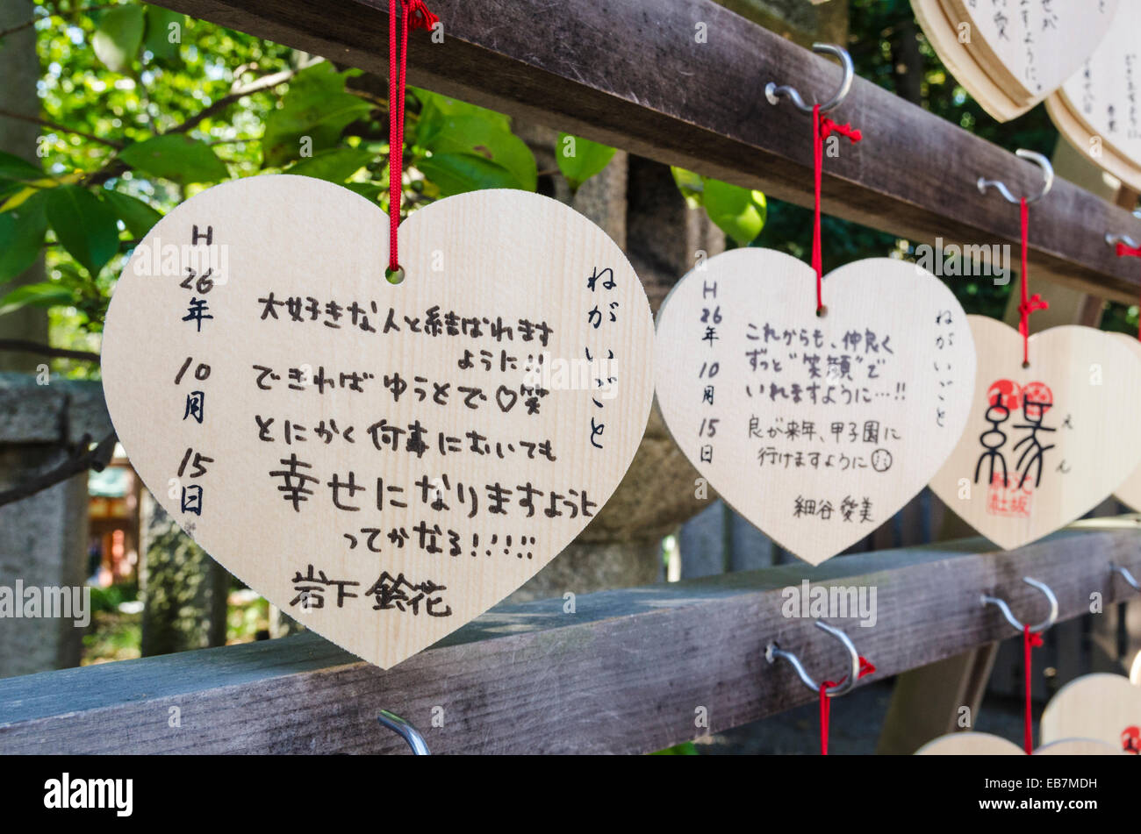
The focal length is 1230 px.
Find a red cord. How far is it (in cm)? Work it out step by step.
Pixel: (817, 164)
Edges: (817, 312), (820, 105)
Size in pixels = √((820 - 817)² + (312 - 105)²) = 207 px
Actual size ≈ 6.3 cm
Depth = focal length × actual size / size in pixels = 1230 × 6.3 / 207 = 37.4 cm
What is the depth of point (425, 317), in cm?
28.5
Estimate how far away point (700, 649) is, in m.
0.357
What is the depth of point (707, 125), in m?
0.346
